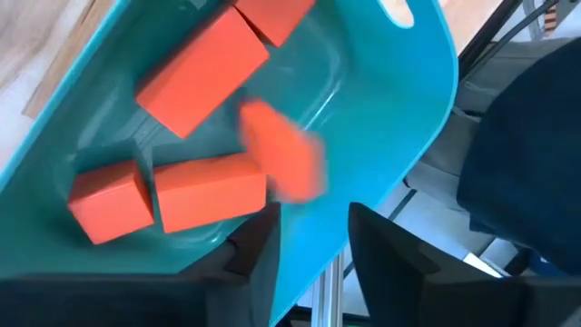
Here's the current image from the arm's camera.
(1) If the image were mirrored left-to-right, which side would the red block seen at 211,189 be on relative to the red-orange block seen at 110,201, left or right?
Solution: Left.
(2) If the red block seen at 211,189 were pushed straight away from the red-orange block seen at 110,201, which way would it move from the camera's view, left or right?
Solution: Right.
